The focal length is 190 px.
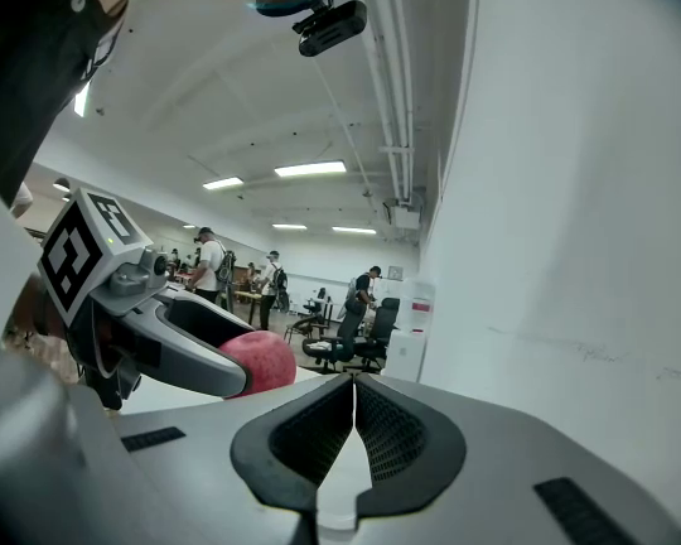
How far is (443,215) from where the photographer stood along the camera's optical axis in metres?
1.562

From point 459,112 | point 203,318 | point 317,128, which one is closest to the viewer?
point 203,318

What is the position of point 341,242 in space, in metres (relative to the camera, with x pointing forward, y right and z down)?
(5.114, 0.010, -0.800)

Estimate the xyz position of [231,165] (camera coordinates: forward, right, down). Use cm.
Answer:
(389.5, -258.1, -247.3)

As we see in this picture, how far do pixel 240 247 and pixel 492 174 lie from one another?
218.47 inches

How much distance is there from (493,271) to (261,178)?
5049 millimetres

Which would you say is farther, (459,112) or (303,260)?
(303,260)

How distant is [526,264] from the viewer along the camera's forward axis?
0.857 feet

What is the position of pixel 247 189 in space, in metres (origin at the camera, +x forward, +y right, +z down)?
(4.572, -2.427, -2.133)

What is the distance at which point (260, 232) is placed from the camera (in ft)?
16.972

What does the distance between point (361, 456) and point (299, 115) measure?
3507 millimetres

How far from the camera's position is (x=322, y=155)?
326.0 centimetres

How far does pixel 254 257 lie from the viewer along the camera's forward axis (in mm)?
5033

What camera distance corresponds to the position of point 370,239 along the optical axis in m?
5.123

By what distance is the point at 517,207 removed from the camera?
30.6cm

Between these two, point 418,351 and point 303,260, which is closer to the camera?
point 418,351

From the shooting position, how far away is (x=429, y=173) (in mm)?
2822

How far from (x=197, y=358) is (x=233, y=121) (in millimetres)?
3983

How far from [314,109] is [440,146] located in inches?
71.95

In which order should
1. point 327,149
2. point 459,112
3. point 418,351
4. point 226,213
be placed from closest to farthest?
point 459,112 < point 418,351 < point 327,149 < point 226,213

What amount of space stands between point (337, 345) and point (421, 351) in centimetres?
100.4

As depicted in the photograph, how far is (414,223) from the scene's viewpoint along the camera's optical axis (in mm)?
3809

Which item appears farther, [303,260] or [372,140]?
[303,260]
